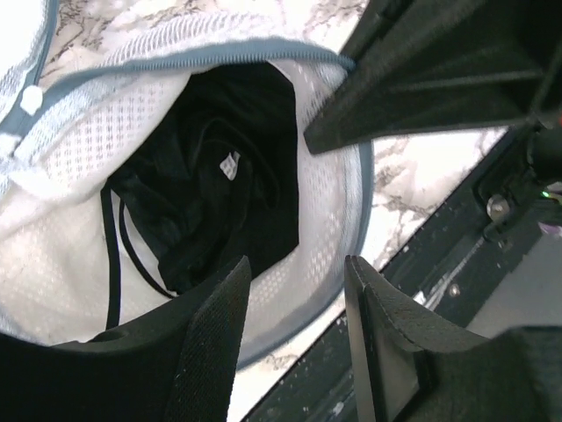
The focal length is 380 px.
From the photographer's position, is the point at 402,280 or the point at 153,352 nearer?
the point at 153,352

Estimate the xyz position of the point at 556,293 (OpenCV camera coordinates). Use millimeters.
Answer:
(334, 100, 429)

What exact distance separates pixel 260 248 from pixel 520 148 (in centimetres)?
31.4

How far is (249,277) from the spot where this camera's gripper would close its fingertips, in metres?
0.019

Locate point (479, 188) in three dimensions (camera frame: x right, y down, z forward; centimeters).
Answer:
(20.1, -2.3, 36.8)

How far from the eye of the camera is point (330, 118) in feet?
0.426

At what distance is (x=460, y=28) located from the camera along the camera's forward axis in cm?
10.5

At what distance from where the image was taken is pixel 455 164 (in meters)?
0.363

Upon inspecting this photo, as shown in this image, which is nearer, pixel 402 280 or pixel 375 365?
pixel 375 365

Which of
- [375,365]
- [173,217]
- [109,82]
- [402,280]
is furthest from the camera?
[402,280]

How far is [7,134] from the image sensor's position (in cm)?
14.8

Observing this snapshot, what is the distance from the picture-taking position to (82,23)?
0.249 m

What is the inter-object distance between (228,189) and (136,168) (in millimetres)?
55

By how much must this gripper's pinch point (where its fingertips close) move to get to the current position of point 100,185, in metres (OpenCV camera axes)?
(-0.083, -0.031, 0.021)

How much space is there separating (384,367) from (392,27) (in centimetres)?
9.4

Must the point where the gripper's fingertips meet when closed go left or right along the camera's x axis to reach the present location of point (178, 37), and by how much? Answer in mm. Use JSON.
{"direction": "left", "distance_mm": 39}

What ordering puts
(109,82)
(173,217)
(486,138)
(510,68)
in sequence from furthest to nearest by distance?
1. (486,138)
2. (173,217)
3. (109,82)
4. (510,68)

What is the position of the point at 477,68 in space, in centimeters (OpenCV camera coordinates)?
(6.2, -4.5, 11.6)

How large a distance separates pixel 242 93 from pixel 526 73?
141mm

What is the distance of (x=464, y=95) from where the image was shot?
0.430ft

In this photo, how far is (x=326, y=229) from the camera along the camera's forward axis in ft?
0.528

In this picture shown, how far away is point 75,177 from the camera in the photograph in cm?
15.9

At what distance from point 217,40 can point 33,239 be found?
0.424 feet

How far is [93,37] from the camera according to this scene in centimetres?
25.1

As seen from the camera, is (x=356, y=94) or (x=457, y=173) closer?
(x=356, y=94)

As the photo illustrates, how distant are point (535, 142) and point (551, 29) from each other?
13.03 inches

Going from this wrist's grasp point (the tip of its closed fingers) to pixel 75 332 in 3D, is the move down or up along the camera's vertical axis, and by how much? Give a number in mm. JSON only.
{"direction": "down", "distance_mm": 39}
